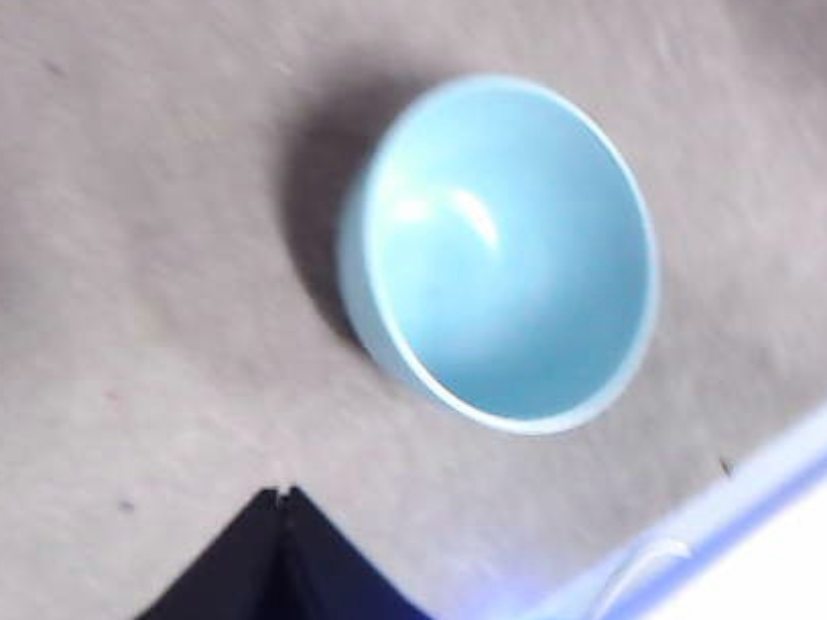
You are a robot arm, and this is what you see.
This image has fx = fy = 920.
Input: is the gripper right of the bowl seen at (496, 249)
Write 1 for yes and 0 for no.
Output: 0
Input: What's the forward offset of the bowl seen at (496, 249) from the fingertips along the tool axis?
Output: 24.3 cm
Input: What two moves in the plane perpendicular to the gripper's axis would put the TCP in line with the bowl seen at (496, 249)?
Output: right: 8.4 cm / down: 2.4 cm
